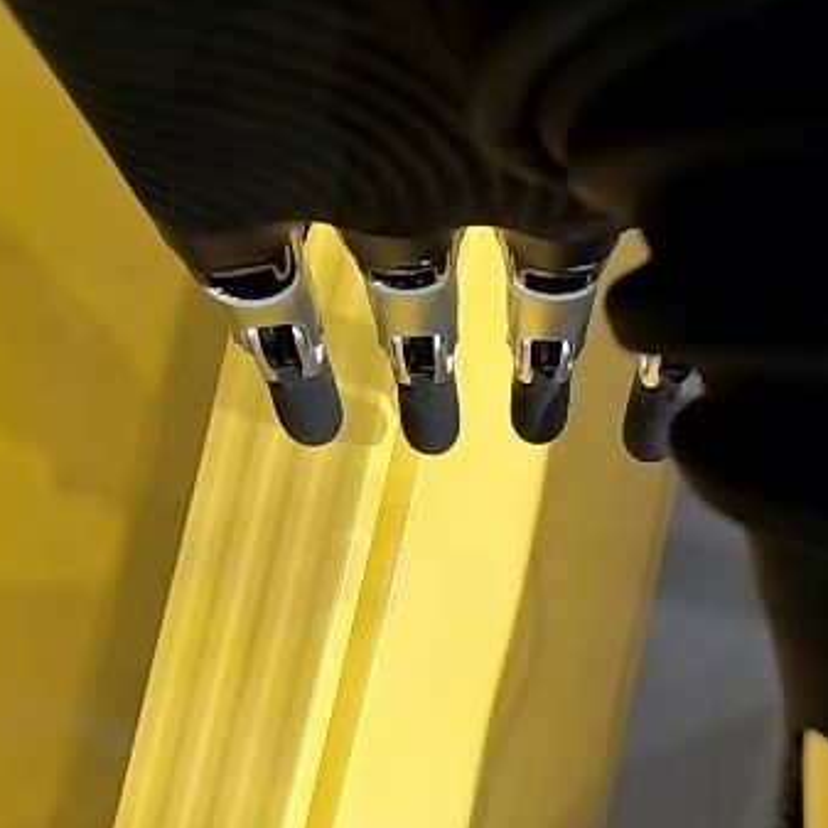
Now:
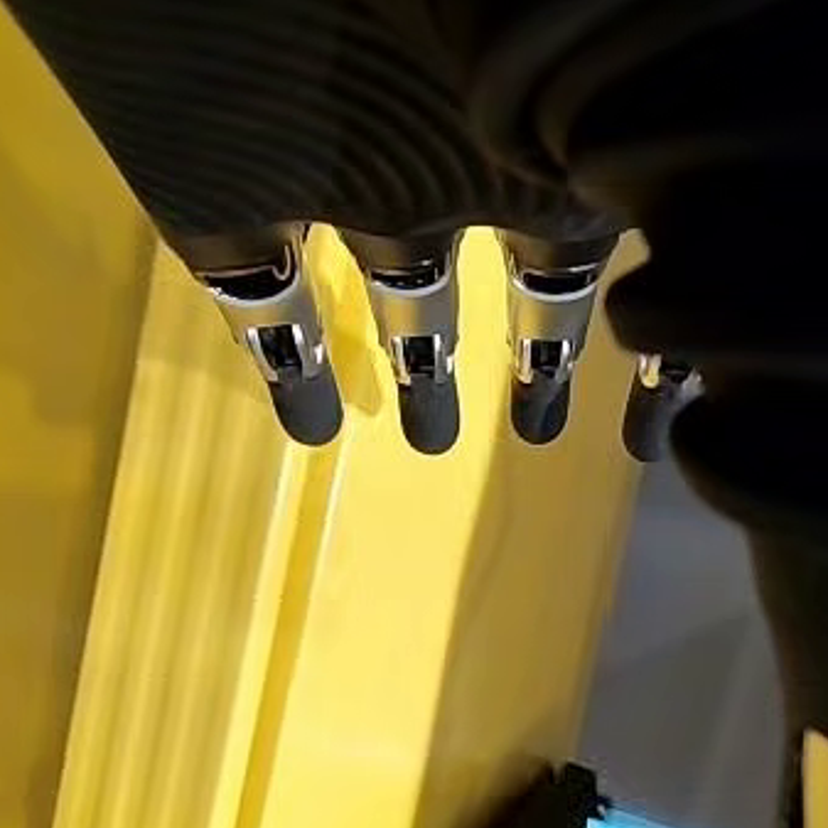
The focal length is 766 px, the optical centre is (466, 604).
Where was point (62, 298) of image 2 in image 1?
[102, 405]
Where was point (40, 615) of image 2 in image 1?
[57, 714]
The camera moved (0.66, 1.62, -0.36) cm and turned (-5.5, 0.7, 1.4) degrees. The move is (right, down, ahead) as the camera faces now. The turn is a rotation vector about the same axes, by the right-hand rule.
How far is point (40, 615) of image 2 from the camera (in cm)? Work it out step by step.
Same point in image 1: (57, 714)
Lens distortion: small
With the camera's turn undone = (57, 714) rotated by (5.5, -0.7, -1.4) degrees = (51, 650)
Disparity in y = 650 - 615 = 35 px
Pixels from centre = 650 - 604 = 46 px
Depth = (focal length * move down - pixels from centre * move ahead) / disparity = (766 * 1.62 - 46 * (-0.36)) / 35 = (1240.92 - (-16.56)) / 35 = 1257.48 / 35 = 35.9 cm
